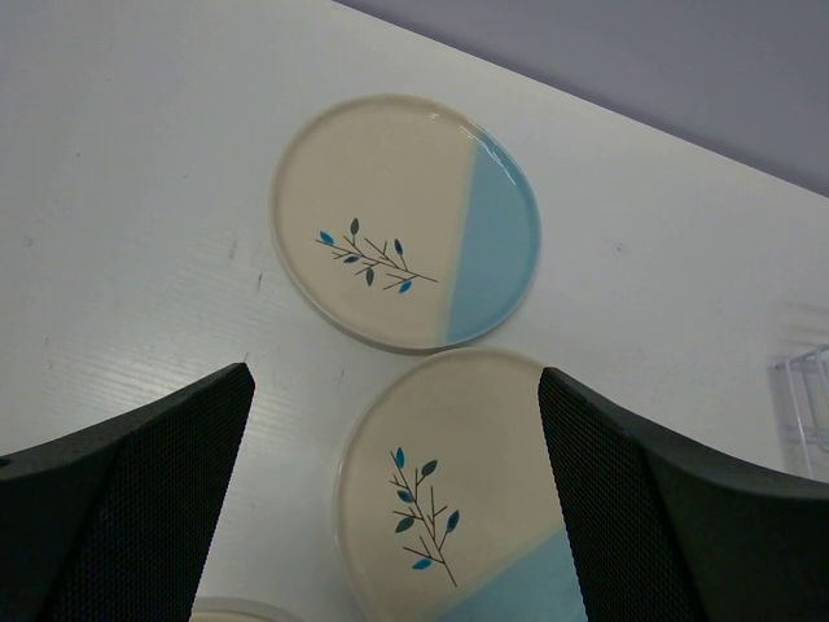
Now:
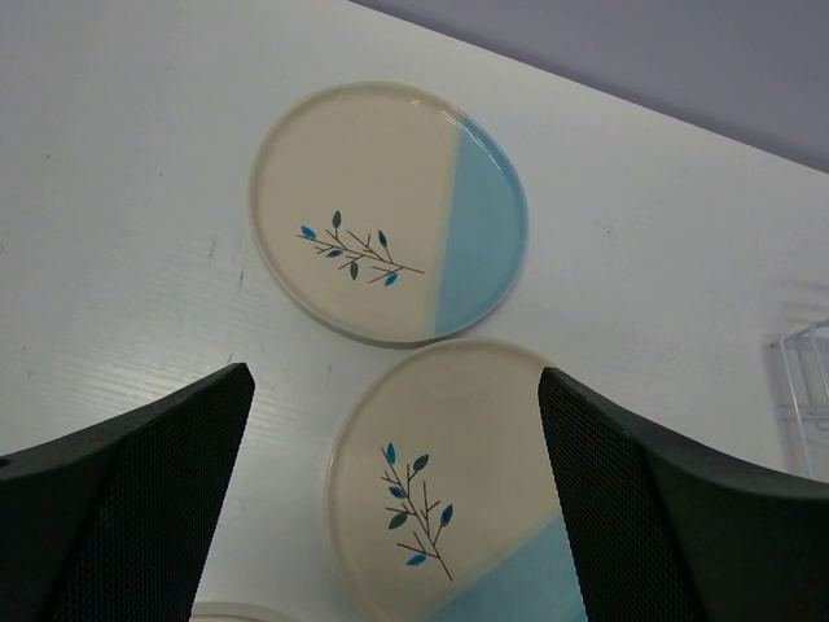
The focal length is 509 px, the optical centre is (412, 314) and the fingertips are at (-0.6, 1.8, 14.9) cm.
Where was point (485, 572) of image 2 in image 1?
[488, 579]
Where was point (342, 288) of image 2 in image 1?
[358, 293]
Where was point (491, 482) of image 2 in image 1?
[497, 490]
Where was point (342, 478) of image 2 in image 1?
[352, 481]
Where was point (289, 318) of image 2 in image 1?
[305, 320]
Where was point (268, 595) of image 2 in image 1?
[275, 594]
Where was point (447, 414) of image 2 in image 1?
[456, 420]
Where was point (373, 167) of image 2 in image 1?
[392, 177]
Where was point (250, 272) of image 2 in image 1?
[269, 274]
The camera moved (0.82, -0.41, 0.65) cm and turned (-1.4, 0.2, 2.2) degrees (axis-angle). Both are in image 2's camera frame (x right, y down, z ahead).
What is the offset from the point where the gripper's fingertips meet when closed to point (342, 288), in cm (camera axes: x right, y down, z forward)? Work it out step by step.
Match in image 1: (358, 293)
Lens distortion: small
Corrected for the turn = (358, 293) rotated by (1.4, -0.2, -2.2) degrees = (355, 283)
Disparity in x = 355 - 342 = 13 px
Pixels from centre = 355 - 412 = -57 px
Depth = (focal length * move right - pixels from centre * move ahead) / disparity = (509 * 0.82 - (-57) * 0.65) / 13 = (417.38 - (-37.05)) / 13 = 454.43 / 13 = 35.0 cm
Right of the camera = (x - centre x) * depth / focal length = (342 - 412) * 35.0 / 509 = -4.8 cm
Down from the camera = (y - centre y) * depth / focal length = (288 - 314) * 35.0 / 509 = -1.8 cm
From the fingertips = (right, down, depth) - fingertips = (-4.8, -1.8, 35.0) - (-0.6, 1.8, 14.9) = (-4.2, -3.6, 20.1) cm
Between the fingers? no
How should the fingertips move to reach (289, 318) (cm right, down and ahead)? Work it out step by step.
Match in image 1: (305, 320)
Lens distortion: small
Corrected for the turn = (305, 320) rotated by (1.4, -0.2, -2.2) degrees = (303, 312)
Disparity in x = 303 - 289 = 14 px
Pixels from centre = 303 - 412 = -109 px
Depth = (focal length * move right - pixels from centre * move ahead) / disparity = (509 * 0.82 - (-109) * 0.65) / 14 = (417.38 - (-70.85)) / 14 = 488.23 / 14 = 34.9 cm
Right of the camera = (x - centre x) * depth / focal length = (289 - 412) * 34.9 / 509 = -8.4 cm
Down from the camera = (y - centre y) * depth / focal length = (318 - 314) * 34.9 / 509 = 0.3 cm
From the fingertips = (right, down, depth) - fingertips = (-8.4, 0.3, 34.9) - (-0.6, 1.8, 14.9) = (-7.8, -1.5, 20.0) cm
Between the fingers? no
